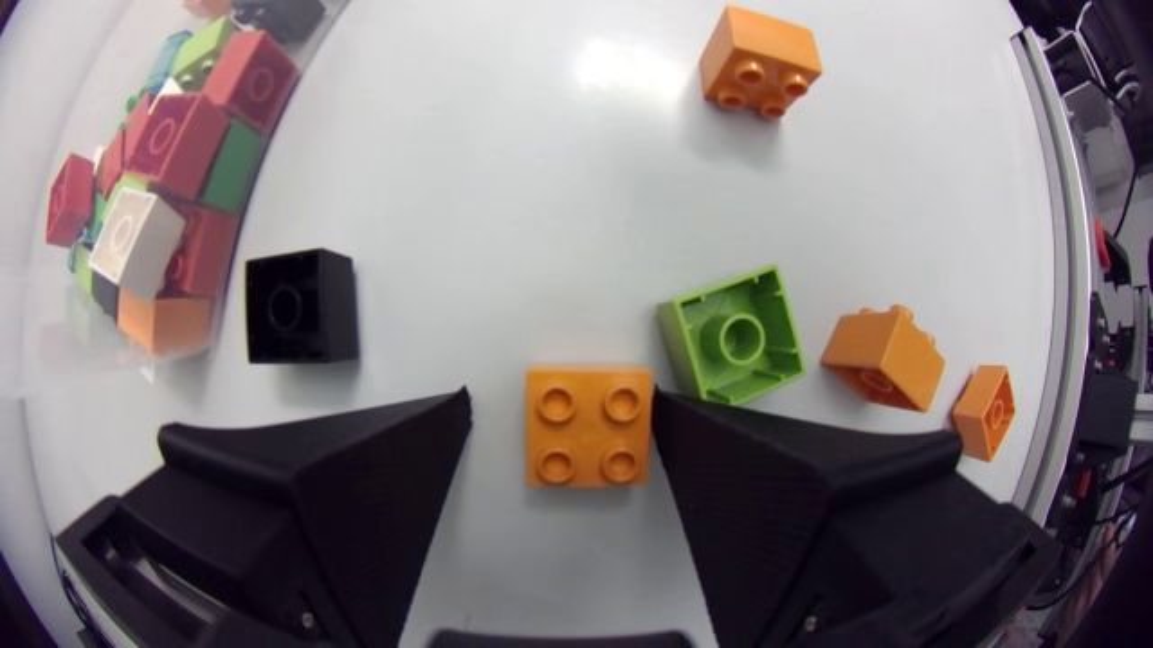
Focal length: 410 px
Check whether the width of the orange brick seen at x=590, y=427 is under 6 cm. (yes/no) Yes
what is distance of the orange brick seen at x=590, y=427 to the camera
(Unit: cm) 9.7 cm
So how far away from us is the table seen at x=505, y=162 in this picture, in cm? 12.2 cm
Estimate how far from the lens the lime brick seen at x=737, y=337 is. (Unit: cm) 10.5 cm
